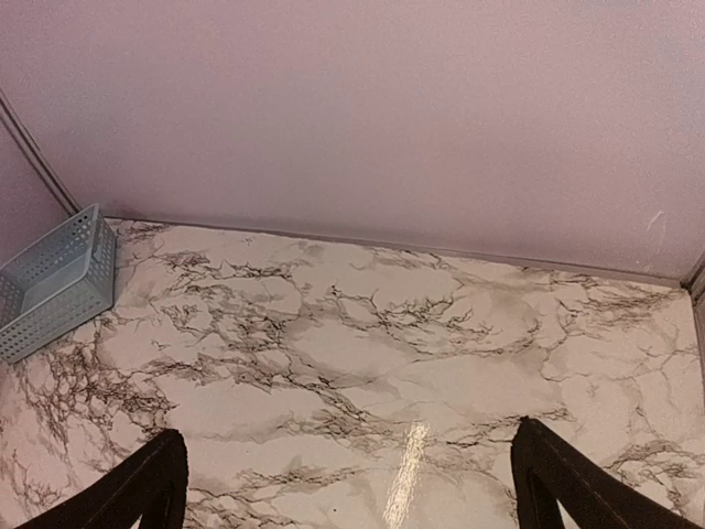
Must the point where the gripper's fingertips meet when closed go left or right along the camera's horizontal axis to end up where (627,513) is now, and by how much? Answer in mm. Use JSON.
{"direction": "right", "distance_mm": 53}

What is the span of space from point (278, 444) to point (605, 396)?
33.9 cm

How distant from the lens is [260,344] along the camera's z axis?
43.5 cm

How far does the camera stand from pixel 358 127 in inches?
15.50

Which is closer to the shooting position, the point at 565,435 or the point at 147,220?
the point at 565,435

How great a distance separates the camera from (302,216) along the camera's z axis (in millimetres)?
533

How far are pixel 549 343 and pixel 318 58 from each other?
38.0 cm

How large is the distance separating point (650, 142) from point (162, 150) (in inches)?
24.87

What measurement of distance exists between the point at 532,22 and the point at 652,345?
356 millimetres

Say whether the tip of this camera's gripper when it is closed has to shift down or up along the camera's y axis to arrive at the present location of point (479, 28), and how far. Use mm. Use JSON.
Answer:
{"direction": "up", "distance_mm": 252}

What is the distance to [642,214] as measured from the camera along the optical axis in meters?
0.332

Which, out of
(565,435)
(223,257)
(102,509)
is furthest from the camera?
(223,257)

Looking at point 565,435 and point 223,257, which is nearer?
point 565,435

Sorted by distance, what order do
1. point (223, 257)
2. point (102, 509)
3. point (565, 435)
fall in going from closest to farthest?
point (102, 509) < point (565, 435) < point (223, 257)

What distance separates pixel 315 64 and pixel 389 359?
31.5 centimetres

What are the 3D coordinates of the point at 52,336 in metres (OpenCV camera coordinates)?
(-0.487, 0.125, 0.499)

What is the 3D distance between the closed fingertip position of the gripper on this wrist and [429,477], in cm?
26.7

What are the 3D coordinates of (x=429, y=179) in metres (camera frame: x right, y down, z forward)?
(0.097, -0.093, 0.415)

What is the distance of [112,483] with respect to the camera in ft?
0.207

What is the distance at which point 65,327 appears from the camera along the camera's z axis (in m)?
0.502

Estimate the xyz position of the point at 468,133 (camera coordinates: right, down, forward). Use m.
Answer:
(0.126, -0.128, 0.353)

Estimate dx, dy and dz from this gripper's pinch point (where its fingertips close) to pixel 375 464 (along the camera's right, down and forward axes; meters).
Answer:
(0.029, 0.138, 0.229)

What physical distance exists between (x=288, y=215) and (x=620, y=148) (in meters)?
0.432

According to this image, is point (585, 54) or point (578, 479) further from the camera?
point (585, 54)

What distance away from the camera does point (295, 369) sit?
40.5 cm

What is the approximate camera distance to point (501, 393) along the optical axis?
0.339m

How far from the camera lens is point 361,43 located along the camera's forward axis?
318 millimetres
